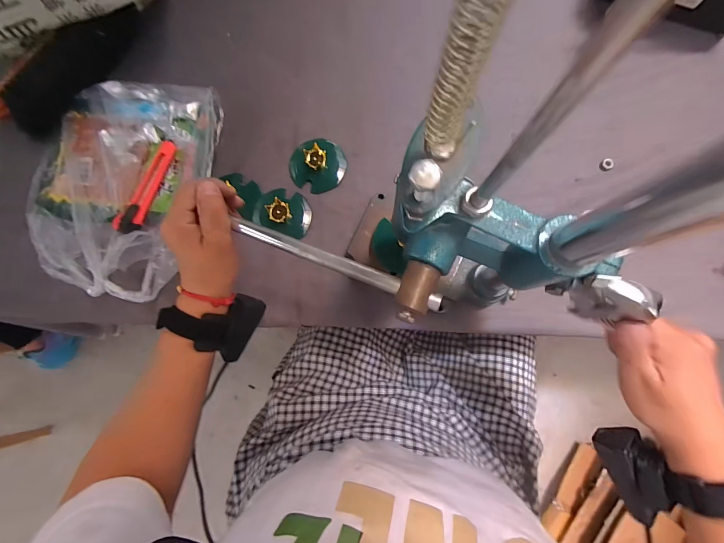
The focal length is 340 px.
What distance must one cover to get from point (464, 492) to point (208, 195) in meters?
0.312

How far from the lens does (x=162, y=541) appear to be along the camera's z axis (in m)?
0.219

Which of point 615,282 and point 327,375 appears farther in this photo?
point 327,375

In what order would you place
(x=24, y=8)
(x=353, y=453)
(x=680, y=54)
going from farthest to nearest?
(x=680, y=54)
(x=24, y=8)
(x=353, y=453)

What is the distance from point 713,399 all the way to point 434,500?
0.219 meters

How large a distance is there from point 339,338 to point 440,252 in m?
0.344

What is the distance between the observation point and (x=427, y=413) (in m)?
0.496

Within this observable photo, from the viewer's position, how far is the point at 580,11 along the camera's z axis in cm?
50.5

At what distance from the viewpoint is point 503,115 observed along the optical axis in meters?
0.478

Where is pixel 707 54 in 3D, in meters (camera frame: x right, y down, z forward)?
(0.474, -0.298, 0.474)

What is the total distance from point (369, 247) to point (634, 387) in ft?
0.909

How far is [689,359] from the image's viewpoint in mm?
250

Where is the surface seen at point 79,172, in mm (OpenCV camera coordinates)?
(-364, -128, 445)

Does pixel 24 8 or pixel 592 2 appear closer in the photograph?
pixel 24 8

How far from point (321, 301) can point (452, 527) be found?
0.281 meters

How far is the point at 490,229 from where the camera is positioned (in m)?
0.235

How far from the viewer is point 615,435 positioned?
288mm

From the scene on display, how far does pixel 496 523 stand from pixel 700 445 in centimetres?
15.6

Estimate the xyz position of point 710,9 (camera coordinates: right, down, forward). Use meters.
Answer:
(0.456, -0.343, 0.451)

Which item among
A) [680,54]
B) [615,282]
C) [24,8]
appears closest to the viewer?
[615,282]

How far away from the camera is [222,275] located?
0.307 meters

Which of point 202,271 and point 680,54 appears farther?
point 680,54

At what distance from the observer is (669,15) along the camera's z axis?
0.468 meters
